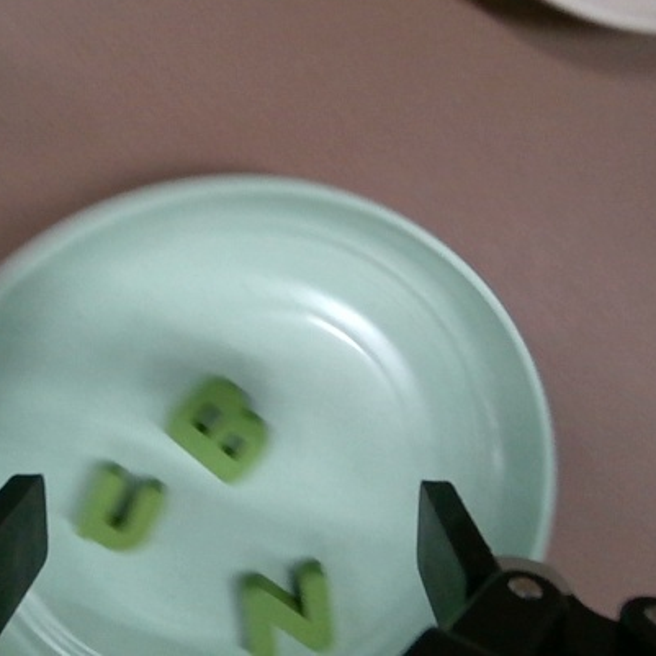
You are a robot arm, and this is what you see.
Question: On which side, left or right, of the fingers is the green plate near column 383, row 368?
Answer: right

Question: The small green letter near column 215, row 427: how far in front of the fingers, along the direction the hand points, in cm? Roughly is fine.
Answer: 3

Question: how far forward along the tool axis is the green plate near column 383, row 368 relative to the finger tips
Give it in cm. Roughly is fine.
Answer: 5

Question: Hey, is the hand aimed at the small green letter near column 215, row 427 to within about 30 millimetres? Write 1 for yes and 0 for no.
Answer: 1

